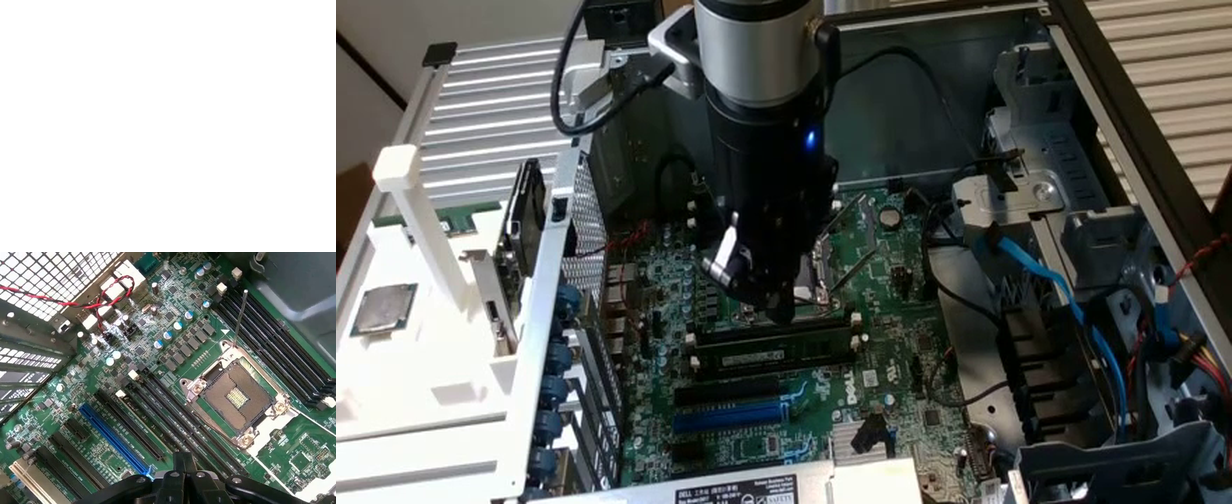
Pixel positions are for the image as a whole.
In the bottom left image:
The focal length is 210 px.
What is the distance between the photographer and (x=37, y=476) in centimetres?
19.6

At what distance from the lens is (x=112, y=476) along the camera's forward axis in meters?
0.207

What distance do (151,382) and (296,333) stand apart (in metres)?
0.157

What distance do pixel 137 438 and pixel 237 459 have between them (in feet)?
0.338

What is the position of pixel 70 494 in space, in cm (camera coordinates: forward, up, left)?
(20.6, -11.5, 9.8)

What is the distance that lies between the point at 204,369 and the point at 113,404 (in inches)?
3.79

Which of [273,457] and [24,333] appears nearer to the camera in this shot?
[24,333]

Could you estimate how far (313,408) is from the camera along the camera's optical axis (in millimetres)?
208

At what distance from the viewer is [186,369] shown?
0.683 ft

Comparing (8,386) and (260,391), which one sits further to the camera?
(260,391)

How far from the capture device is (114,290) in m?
0.180

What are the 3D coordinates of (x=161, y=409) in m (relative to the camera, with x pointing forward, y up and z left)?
(0.208, -0.029, 0.006)

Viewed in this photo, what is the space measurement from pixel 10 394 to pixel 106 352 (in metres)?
0.091

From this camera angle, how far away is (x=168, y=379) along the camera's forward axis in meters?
0.208

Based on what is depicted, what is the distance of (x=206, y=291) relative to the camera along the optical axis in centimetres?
20.5

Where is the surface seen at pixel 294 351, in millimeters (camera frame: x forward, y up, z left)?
(208, 29, -128)

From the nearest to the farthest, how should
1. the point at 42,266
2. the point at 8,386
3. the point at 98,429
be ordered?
the point at 42,266 → the point at 8,386 → the point at 98,429

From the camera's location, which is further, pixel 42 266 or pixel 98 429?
pixel 98 429

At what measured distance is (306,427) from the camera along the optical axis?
208mm

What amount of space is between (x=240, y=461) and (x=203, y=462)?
38 millimetres

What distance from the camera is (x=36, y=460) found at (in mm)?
201

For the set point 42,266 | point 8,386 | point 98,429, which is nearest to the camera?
point 42,266

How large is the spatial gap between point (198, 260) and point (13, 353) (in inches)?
7.29
